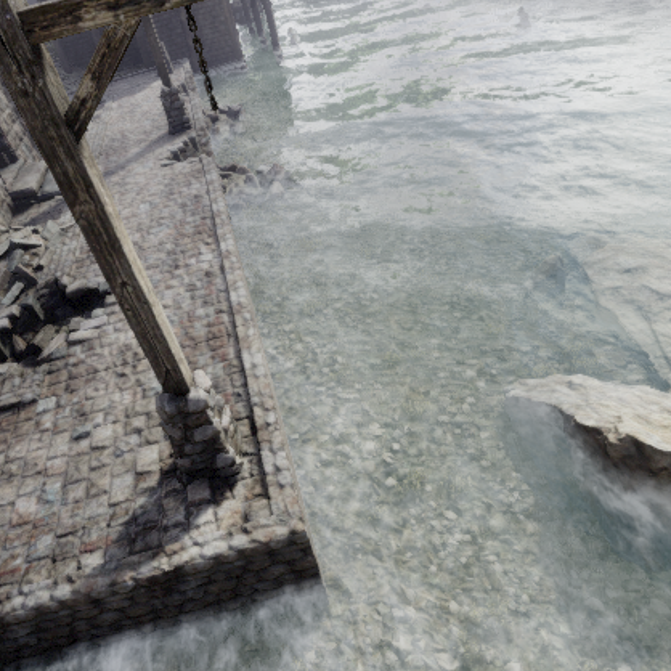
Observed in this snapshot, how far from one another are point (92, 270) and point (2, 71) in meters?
8.00

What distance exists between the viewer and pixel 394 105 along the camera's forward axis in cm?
2265

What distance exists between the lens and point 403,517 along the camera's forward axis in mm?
7308

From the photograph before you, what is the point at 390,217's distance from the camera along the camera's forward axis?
14876 millimetres

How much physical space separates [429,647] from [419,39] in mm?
31547

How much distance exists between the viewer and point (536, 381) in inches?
345

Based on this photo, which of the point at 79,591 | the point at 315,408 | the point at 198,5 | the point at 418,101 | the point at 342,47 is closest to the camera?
the point at 79,591

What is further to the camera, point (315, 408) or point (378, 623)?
point (315, 408)

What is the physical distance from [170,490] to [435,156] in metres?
15.1

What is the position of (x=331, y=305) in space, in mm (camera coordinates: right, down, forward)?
(-144, -599, 11705)

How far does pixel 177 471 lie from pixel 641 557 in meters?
5.94

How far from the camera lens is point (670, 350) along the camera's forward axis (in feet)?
30.8

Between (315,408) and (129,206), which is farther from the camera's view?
(129,206)

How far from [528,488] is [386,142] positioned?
15.0 m

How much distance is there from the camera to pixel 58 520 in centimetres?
585

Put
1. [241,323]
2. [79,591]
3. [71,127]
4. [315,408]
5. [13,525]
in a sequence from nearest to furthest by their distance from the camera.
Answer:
[71,127]
[79,591]
[13,525]
[241,323]
[315,408]

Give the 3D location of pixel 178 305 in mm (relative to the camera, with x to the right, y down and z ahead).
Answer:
(-2900, -507, 9295)

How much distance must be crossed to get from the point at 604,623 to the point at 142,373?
7113mm

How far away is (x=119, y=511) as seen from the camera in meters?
5.86

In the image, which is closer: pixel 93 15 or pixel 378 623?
pixel 93 15

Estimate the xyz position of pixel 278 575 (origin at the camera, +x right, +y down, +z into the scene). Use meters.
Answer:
(-0.67, 2.80, 5.65)

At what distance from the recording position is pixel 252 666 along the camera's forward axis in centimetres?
568

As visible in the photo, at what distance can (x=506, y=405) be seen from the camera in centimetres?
864
